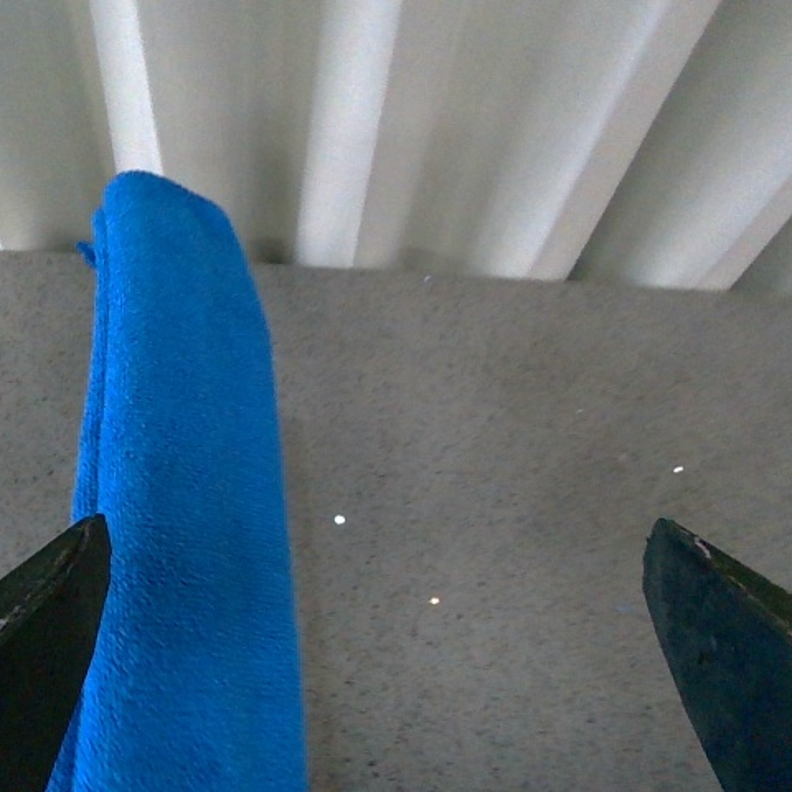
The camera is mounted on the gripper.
How far to the left or right of where the gripper is pointing is the blue towel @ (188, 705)? -> left: 1.9 inches
How far in the gripper's pointing direction does the blue towel lie beyond the fingertips? -> 2.1 inches
